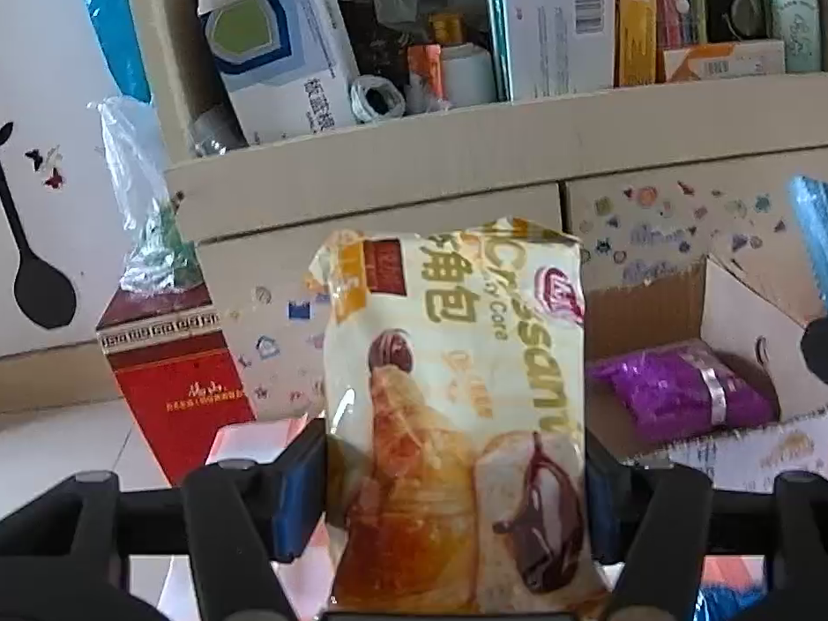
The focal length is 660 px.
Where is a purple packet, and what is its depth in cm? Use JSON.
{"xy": [676, 392], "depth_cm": 37.5}
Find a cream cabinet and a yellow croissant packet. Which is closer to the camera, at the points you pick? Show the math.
Cream cabinet: pixel (518, 145), depth: about 43.0 cm
Yellow croissant packet: pixel (453, 419), depth: about 11.7 cm
Depths: 11.7 < 43.0
Answer: yellow croissant packet
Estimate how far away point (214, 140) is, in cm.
44.0
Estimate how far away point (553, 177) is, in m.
0.440
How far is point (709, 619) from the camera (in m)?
0.218
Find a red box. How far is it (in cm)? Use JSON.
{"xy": [175, 375], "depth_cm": 68.6}
